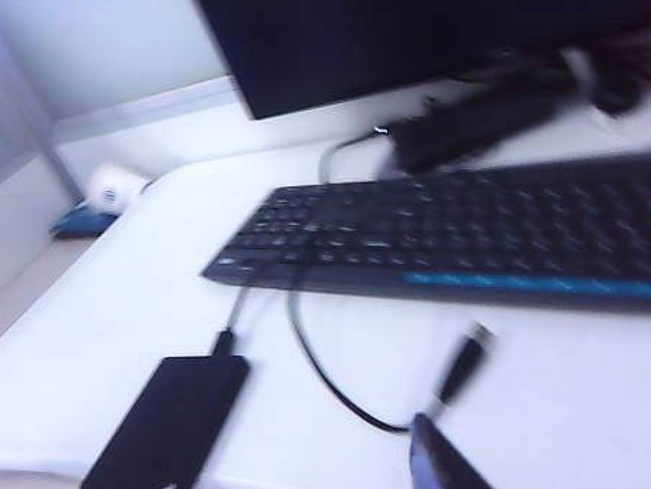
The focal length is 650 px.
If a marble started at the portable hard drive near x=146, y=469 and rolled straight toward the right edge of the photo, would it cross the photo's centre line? yes
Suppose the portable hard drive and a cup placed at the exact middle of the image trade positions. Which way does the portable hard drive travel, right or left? right
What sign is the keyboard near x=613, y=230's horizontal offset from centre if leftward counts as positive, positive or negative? negative
